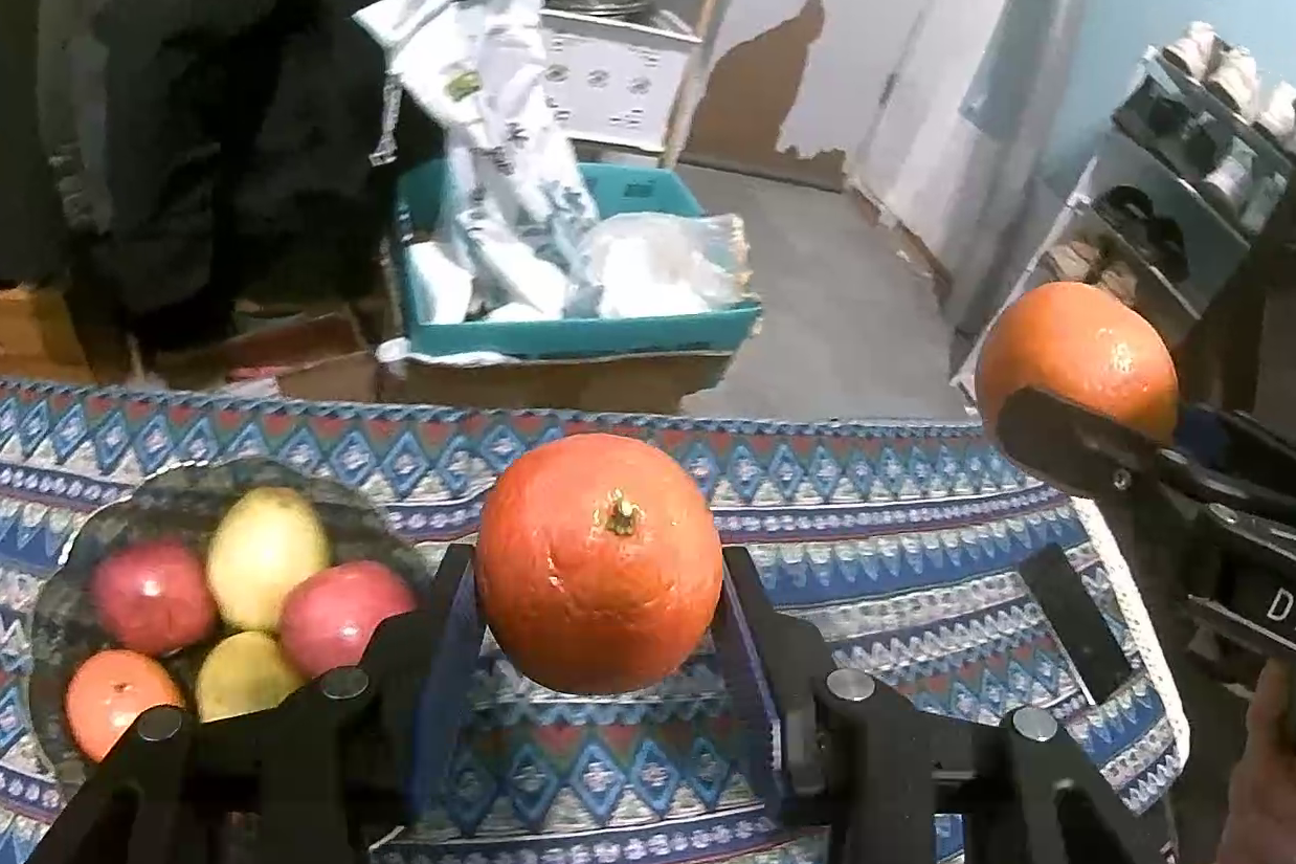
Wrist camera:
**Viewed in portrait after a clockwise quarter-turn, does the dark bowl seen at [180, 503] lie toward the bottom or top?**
top

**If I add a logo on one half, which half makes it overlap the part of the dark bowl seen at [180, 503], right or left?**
left

